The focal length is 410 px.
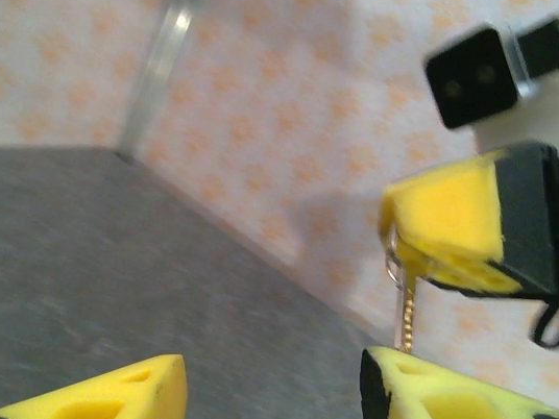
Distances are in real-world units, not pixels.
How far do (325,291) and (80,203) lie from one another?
0.422 m

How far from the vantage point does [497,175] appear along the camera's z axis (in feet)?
0.469

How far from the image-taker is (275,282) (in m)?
0.639

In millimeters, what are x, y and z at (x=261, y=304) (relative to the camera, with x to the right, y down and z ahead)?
(-25, 132, 563)

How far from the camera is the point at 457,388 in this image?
2.76 inches

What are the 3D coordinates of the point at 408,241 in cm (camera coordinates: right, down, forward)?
(4.5, 1.1, 14.4)

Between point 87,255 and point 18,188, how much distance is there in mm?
148

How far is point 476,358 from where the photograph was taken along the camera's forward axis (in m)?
0.649

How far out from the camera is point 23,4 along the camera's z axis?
1.697ft

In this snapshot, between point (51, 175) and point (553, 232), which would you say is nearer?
point (553, 232)

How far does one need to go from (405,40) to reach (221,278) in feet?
1.454

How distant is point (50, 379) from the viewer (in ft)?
1.029

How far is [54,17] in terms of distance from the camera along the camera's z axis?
561 mm

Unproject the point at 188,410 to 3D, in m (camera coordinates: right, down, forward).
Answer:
(-0.019, 0.042, 0.084)

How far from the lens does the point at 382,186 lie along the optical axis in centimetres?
66.3

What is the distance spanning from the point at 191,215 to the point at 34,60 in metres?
0.320

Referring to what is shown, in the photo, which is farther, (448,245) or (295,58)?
(295,58)

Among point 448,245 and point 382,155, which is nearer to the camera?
point 448,245

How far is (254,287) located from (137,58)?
1.521 ft

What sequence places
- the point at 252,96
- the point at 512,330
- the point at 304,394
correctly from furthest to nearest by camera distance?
1. the point at 252,96
2. the point at 512,330
3. the point at 304,394

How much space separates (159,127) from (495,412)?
80.7 centimetres

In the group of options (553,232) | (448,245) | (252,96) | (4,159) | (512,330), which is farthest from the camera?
(252,96)

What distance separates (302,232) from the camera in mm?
725
